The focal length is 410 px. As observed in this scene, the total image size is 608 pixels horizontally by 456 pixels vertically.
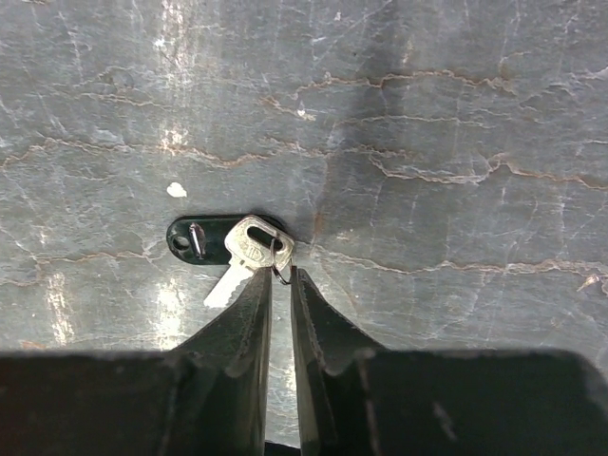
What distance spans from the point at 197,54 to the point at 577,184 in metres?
0.129

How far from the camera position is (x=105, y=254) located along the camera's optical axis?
0.168 metres

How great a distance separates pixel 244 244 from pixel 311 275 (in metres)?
0.032

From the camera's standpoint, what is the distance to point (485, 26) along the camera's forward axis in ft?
0.377

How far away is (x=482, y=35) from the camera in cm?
11.6

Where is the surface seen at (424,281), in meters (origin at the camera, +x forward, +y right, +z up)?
(0.163, 0.047, -0.021)

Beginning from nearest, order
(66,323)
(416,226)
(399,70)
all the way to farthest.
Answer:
(399,70) < (416,226) < (66,323)

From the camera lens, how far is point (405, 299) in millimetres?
168

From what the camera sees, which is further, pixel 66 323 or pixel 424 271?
pixel 66 323

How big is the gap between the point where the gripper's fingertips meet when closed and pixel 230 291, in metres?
0.032

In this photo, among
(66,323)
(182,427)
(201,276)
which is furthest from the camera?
(66,323)

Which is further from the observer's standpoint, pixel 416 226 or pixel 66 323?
pixel 66 323

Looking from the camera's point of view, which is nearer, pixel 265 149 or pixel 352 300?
pixel 265 149

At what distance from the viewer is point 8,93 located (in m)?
0.134

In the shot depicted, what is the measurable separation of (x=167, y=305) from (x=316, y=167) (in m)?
0.095

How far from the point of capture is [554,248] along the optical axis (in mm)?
151

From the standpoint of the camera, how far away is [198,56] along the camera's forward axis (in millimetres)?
124

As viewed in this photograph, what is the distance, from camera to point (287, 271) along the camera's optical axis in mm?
164

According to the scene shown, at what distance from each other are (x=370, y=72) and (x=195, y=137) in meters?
0.061

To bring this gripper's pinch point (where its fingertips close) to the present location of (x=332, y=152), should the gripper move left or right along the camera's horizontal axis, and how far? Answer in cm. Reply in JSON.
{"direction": "right", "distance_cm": 1.8}

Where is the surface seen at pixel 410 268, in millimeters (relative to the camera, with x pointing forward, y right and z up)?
(160, 41, -16)

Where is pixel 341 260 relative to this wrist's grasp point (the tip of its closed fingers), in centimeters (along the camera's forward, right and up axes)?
(1.1, 2.3, 0.5)

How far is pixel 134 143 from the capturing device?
0.141 meters

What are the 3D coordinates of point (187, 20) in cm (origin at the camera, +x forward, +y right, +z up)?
(11.9, -3.4, 6.1)

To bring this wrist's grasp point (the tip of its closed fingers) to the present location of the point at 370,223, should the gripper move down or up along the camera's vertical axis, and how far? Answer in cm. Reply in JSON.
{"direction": "up", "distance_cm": 2.0}

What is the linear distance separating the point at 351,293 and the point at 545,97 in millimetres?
95

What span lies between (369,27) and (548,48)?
50 millimetres
